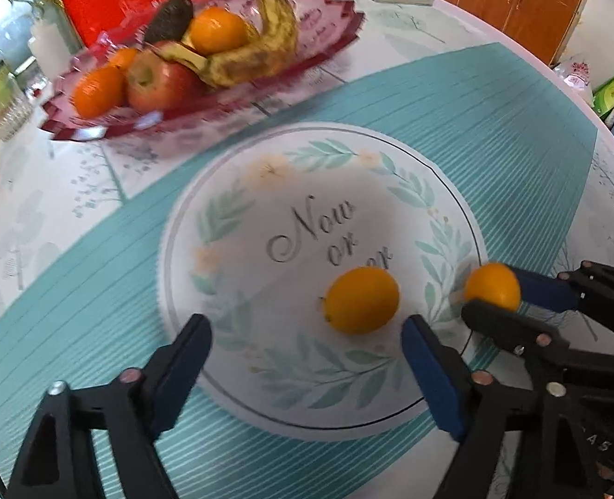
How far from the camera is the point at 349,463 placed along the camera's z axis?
0.373ft

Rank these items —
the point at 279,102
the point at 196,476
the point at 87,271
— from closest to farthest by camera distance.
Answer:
the point at 196,476
the point at 87,271
the point at 279,102

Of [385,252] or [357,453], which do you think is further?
[385,252]

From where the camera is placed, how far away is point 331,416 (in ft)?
0.408

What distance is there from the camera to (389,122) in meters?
0.202

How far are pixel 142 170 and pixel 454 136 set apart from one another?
24.9 centimetres

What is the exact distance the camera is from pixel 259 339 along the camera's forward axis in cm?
13.9

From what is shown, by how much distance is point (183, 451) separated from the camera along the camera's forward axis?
0.113 meters

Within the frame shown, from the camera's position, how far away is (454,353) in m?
0.080

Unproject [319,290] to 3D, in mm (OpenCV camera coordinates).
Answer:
(7, 22, 150)

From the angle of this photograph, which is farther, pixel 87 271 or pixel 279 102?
pixel 279 102

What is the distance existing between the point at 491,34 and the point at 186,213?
57.3cm

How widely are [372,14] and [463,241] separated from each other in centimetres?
36.6

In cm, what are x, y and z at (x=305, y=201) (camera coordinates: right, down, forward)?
(-0.1, -2.9, 17.2)

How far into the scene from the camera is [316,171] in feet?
0.593

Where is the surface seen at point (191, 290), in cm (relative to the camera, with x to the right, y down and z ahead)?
(-6.4, 2.3, 14.9)

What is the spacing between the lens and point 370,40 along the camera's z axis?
0.859 ft

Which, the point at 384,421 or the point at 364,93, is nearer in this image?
the point at 384,421

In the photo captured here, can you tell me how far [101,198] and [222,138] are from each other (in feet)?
0.348

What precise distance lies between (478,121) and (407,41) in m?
0.154

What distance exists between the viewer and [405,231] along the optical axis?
0.539 ft

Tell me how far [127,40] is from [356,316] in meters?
0.345

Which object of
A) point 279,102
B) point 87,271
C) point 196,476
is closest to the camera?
point 196,476
